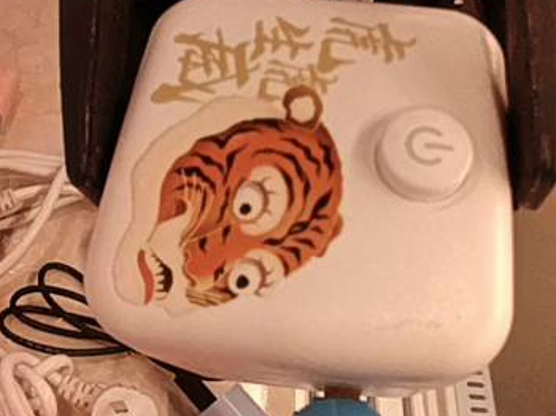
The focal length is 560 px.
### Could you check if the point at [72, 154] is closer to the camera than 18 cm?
yes

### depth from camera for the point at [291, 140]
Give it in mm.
about 73 mm

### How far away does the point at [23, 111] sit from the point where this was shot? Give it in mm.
about 395 mm

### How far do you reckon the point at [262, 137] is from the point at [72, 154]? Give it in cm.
about 2.8 cm

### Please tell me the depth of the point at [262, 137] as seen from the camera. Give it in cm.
about 7.4 cm

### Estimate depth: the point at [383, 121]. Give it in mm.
about 73 mm

